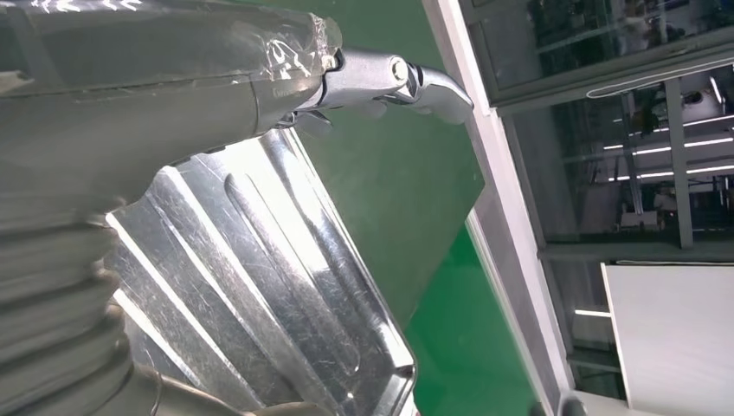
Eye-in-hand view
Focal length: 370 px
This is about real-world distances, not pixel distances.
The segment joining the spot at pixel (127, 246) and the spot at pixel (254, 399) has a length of 0.133 m.
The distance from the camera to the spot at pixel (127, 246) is 0.204 m.
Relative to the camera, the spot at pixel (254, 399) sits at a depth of 0.256 m.
